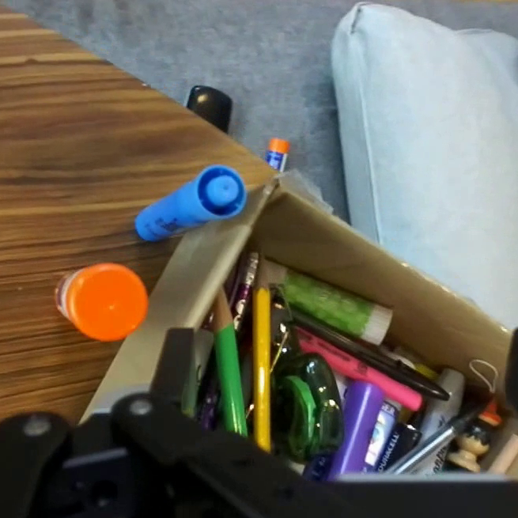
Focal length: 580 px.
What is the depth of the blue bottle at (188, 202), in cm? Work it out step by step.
Actual span ≈ 1.6 cm
Opposite edges: (183, 185), (196, 227)
Apparent span = sqrt((196 - 183)^2 + (227 - 185)^2) = 44 px
Distance from the camera = focal length * actual span / apparent span = 580 * 1.6 / 44 = 21.1 cm
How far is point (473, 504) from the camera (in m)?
0.091
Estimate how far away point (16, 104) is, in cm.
28.1
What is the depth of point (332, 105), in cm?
83.1
